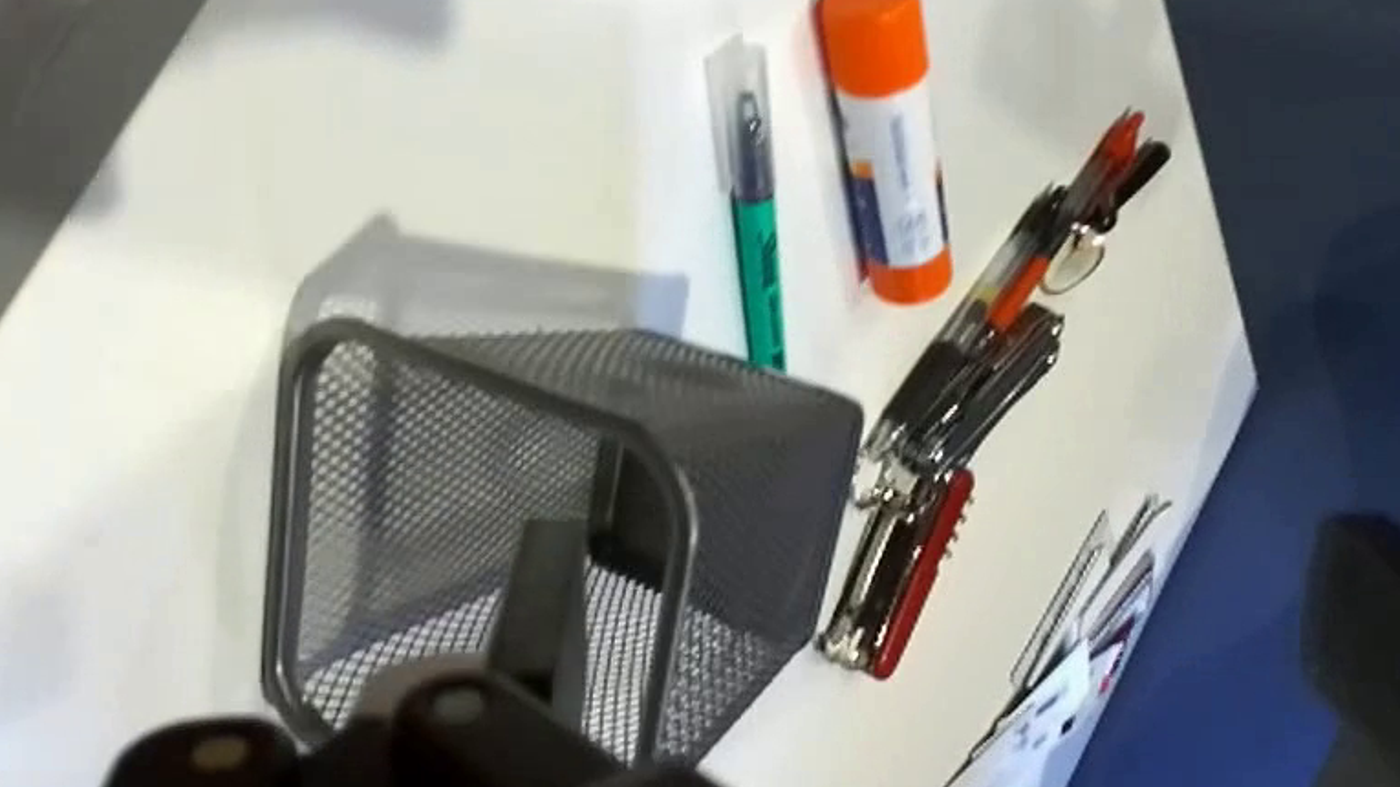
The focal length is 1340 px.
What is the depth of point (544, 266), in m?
0.321
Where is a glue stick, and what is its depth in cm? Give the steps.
Location: (868, 8)
Opposite edges: (843, 143), (934, 130)
Span in pixels = sqrt((934 - 843)**2 + (143 - 130)**2) = 92 px
Physical span ~ 2.6 cm
Distance from the camera = focal length * physical span / span in pixels = 1340 * 2.6 / 92 = 37.9 cm
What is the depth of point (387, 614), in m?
0.316
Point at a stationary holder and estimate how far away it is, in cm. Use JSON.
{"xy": [485, 452], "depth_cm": 32.4}
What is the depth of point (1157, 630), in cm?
88.4
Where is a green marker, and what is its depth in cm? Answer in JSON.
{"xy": [753, 172], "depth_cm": 36.3}
